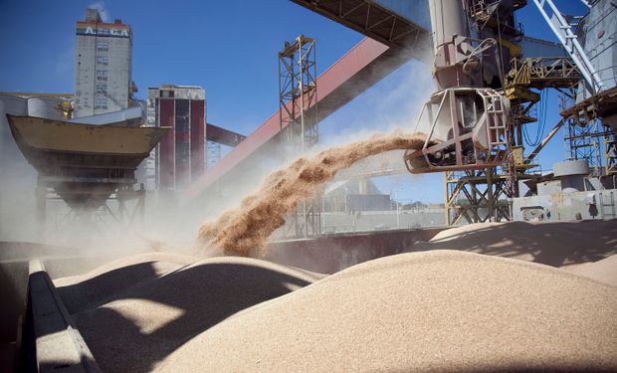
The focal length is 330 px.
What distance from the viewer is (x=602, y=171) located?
1927 cm

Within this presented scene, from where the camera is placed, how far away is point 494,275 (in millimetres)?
2438

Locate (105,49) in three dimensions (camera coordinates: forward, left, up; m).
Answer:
(31.47, 19.18, 13.01)

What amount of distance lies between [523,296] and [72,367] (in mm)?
2565

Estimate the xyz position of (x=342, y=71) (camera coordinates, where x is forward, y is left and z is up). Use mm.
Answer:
(11125, -1150, 3865)

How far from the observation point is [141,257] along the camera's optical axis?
5387 millimetres

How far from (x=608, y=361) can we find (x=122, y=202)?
10.8 meters

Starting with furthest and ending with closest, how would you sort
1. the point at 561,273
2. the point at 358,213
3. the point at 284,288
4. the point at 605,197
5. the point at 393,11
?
the point at 358,213, the point at 605,197, the point at 393,11, the point at 284,288, the point at 561,273

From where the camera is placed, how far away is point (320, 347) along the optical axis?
185cm

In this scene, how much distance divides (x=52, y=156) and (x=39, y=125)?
76 centimetres

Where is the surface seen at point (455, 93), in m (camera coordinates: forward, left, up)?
(5.63, -2.49, 1.57)

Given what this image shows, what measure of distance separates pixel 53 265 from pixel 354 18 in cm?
847

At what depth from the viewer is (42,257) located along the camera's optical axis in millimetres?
5984

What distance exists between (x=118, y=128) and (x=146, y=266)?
498 cm

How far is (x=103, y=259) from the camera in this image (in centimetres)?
654

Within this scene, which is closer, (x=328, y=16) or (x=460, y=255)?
(x=460, y=255)

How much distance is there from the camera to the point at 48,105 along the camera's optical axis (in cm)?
2019

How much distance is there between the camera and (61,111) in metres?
23.5

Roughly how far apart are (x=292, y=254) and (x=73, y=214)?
46.7 ft

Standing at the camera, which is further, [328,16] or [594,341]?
[328,16]

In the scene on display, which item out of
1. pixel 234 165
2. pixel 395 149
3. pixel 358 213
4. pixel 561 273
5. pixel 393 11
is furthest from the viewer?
pixel 358 213

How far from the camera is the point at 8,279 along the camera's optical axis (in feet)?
15.5

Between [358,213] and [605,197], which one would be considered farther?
[358,213]
